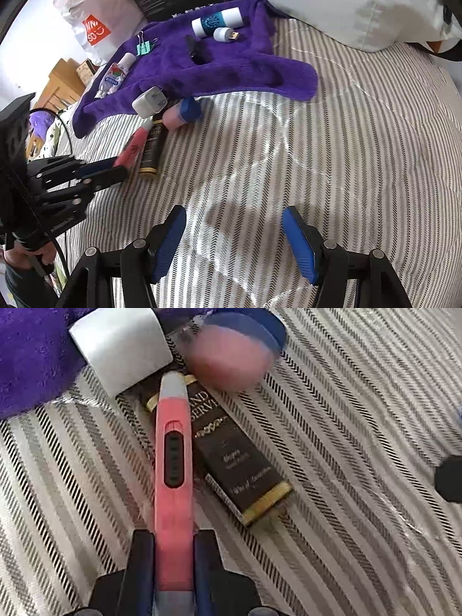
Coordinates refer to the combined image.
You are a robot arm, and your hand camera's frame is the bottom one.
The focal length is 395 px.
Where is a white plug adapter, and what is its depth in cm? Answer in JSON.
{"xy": [123, 343], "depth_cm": 13.3}
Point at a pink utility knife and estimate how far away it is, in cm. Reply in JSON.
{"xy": [172, 470], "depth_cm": 12.1}
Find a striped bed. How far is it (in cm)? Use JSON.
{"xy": [369, 394], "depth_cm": 17.2}
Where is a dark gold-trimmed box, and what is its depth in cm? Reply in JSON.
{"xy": [230, 458], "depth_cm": 14.0}
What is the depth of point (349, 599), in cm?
12.8
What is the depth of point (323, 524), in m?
0.141
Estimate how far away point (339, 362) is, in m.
0.180
